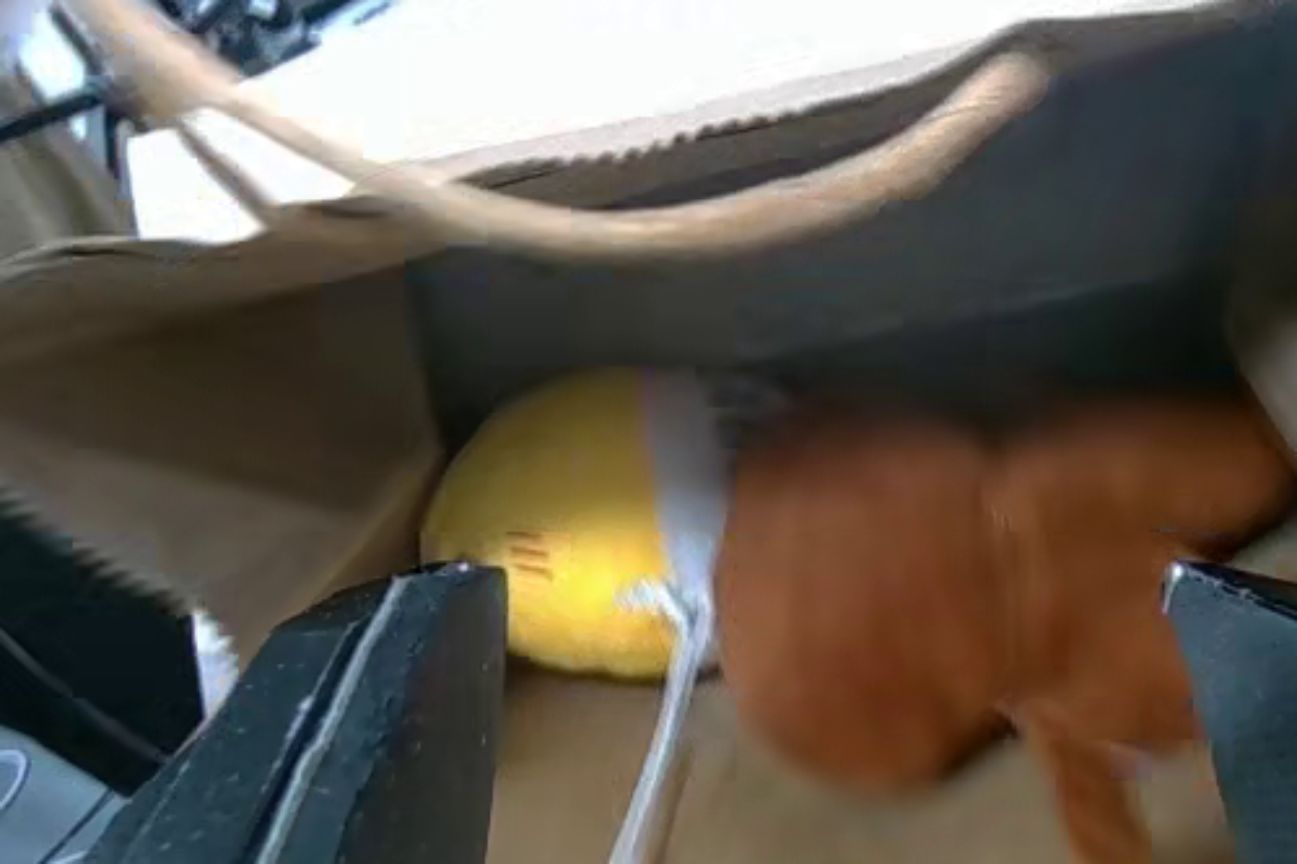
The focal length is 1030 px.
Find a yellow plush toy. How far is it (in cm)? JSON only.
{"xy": [590, 489], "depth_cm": 20.2}
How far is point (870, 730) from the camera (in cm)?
16.8
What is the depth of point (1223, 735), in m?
0.092
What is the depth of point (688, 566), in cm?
19.6
